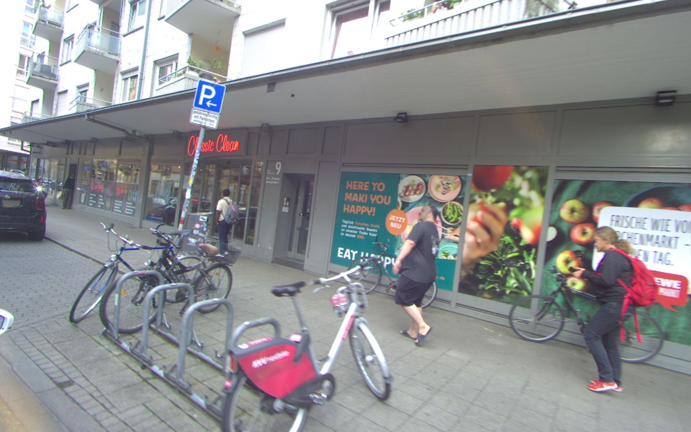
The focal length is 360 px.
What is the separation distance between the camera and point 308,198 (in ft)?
31.8

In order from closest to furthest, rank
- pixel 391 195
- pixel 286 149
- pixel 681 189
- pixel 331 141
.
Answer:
pixel 681 189
pixel 391 195
pixel 331 141
pixel 286 149

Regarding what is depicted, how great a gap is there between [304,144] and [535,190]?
514cm

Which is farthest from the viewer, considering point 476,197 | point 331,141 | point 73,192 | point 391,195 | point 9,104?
point 9,104

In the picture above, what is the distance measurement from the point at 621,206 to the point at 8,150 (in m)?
43.5

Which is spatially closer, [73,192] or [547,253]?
[547,253]

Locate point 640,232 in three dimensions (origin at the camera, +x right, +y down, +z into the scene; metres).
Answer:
(3.92, 0.08, 4.75)

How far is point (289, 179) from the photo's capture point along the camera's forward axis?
9.06 m

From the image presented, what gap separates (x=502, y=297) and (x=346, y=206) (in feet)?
11.5

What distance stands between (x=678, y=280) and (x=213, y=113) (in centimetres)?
669

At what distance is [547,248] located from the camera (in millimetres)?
5339

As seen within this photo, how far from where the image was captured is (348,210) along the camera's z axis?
24.8 feet

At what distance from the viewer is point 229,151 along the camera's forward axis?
10.1 m

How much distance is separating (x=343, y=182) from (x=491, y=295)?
3.71 metres

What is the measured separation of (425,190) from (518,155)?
163 cm

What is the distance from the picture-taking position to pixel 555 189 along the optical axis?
5.33 meters

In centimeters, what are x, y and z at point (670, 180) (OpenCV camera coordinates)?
(416, -56, 457)

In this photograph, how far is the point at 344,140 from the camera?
7771mm

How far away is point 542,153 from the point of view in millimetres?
5486

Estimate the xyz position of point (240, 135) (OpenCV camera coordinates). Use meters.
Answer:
(-2.96, -2.41, 9.85)

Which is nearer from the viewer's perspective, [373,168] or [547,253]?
[547,253]

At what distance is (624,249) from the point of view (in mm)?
3623

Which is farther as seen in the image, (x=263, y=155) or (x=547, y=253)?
(x=263, y=155)
